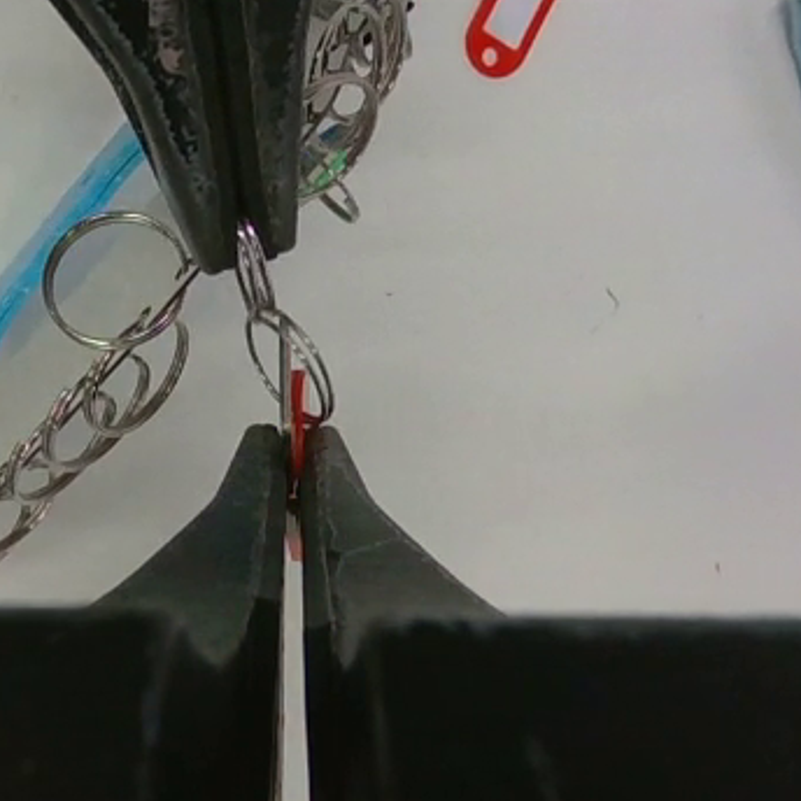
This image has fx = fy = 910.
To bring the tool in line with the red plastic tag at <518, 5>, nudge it right.
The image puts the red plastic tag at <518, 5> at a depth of 291 millimeters.
